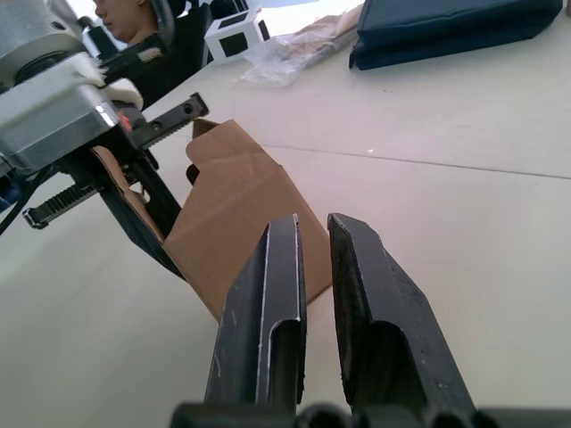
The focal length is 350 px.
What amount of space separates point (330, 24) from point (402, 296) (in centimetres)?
59.1

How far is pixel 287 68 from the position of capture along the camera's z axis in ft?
1.78

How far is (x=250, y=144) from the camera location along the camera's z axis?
0.18 m

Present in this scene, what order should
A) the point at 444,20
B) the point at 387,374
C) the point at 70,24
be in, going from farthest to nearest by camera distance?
the point at 444,20, the point at 70,24, the point at 387,374

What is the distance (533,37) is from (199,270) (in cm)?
42.1

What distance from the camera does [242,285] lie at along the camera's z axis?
0.07 m

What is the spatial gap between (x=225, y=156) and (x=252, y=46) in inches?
22.62

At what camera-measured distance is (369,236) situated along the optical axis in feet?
0.26

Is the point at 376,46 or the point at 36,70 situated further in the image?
the point at 376,46

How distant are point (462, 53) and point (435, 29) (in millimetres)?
51

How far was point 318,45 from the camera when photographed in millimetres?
540

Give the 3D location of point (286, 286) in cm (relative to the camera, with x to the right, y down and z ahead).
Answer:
(0.0, 1.4, 6.6)

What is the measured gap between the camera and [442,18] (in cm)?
36.3

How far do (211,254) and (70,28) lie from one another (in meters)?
0.15

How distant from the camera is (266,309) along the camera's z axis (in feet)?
0.20

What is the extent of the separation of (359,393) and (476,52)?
1.442 feet

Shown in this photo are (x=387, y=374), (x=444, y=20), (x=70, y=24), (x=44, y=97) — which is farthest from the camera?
(x=444, y=20)

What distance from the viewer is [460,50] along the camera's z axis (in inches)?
15.39

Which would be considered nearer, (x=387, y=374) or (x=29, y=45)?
(x=387, y=374)

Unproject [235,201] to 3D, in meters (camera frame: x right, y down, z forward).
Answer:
(-0.024, -0.004, 0.165)

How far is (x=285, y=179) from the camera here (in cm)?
17.6

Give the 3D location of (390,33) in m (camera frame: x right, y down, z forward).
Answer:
(0.118, -0.203, 0.394)

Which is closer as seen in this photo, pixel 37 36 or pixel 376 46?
pixel 37 36
